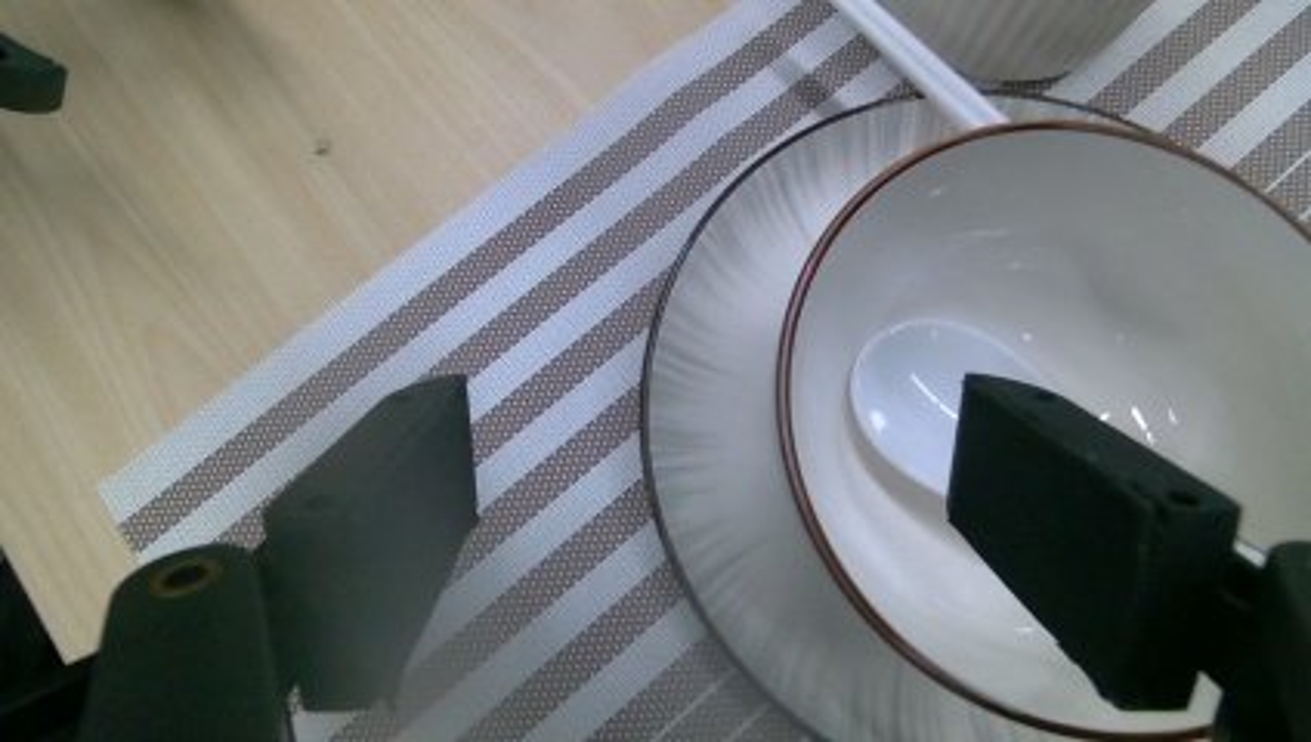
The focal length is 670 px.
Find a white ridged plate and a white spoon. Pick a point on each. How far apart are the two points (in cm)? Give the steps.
White ridged plate: pixel (718, 449), depth ≈ 18.8 cm
White spoon: pixel (910, 397), depth ≈ 17.1 cm
Offset across the image ≈ 5.0 cm
Depth offset = 18.8 − 17.1 = 1.7 cm
Straight-line distance = √(offset across the image² + depth offset²) = √(5.0² + 1.7²) = 5.3 cm
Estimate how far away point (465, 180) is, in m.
0.224
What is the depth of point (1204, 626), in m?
0.064
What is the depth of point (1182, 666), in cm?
6.5
